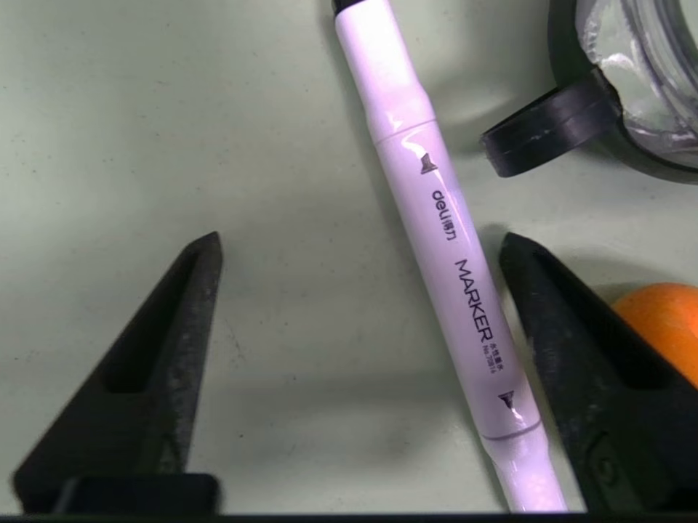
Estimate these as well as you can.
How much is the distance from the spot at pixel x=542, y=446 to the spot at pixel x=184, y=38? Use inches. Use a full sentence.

distance from the spot at pixel x=542, y=446 to the spot at pixel x=184, y=38 is roughly 5.3 inches

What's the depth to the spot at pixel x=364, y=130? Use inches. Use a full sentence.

From the lens, the spot at pixel x=364, y=130 is about 4.7 inches away.

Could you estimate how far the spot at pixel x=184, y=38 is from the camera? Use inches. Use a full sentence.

From the viewpoint of this photo, the spot at pixel x=184, y=38 is 4.5 inches away.

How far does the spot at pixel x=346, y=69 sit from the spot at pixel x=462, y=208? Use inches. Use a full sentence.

Measured in 3D, the distance from the spot at pixel x=462, y=208 to the spot at pixel x=346, y=69 is 1.8 inches.

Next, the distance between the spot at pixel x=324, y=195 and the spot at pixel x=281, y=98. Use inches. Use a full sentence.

The spot at pixel x=324, y=195 and the spot at pixel x=281, y=98 sit about 1.0 inches from each other.

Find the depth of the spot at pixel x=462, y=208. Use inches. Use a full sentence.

In camera coordinates, the spot at pixel x=462, y=208 has a depth of 4.3 inches.

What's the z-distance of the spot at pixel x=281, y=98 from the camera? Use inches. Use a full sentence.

Relative to the camera, the spot at pixel x=281, y=98 sits at a depth of 4.6 inches.

